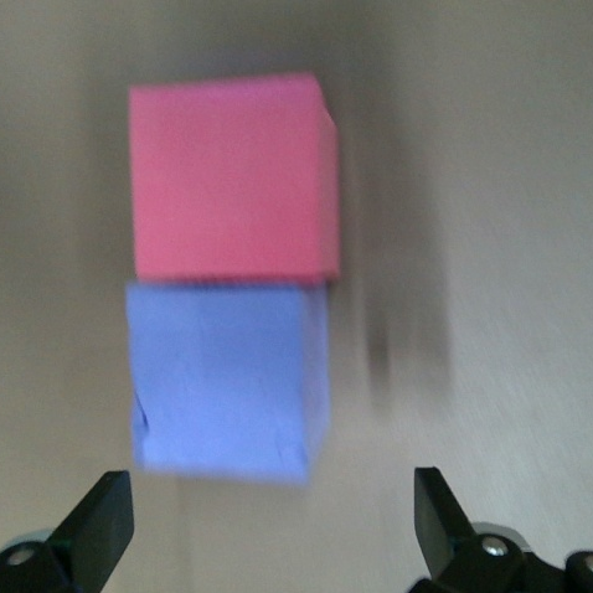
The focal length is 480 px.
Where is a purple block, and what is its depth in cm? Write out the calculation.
Location: (230, 378)
Endpoints: (226, 477), (229, 286)
Apparent size = √((229 − 226)² + (477 − 286)²) = 191 px
Actual size ≈ 6.1 cm
Distance from the camera = focal length × actual size ÷ apparent size = 480 × 6.1 ÷ 191 = 15.3 cm
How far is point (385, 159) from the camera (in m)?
0.192
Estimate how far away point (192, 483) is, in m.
0.222
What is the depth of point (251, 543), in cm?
22.0
